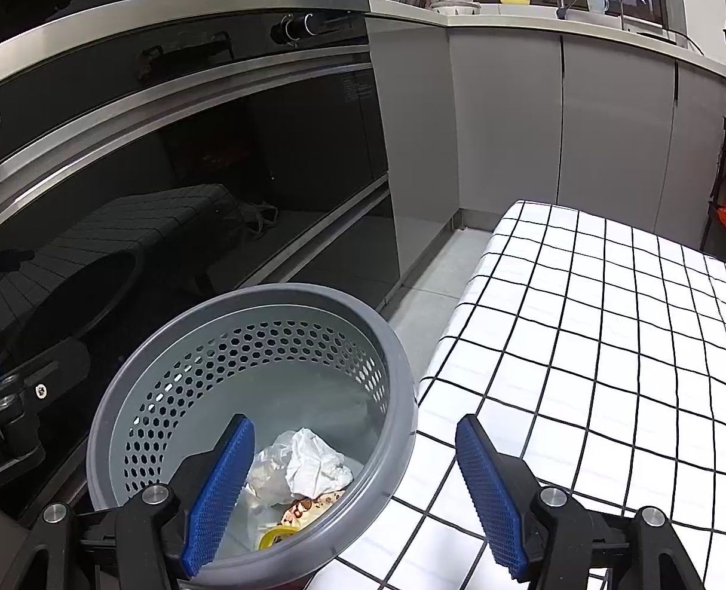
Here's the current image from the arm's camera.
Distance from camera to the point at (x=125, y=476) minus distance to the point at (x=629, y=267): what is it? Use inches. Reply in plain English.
Roughly -4.0 inches.
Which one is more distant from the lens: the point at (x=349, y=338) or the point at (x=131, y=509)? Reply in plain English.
The point at (x=349, y=338), by depth.
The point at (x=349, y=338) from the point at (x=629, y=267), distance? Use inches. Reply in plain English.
~12.6 inches
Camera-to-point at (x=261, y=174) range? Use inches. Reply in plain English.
Estimated at 19.0 inches.
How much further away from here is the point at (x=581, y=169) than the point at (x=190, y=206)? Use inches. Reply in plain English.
Just about 21.9 inches.
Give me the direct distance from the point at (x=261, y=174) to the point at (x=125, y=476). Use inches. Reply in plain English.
Roughly 16.1 inches.
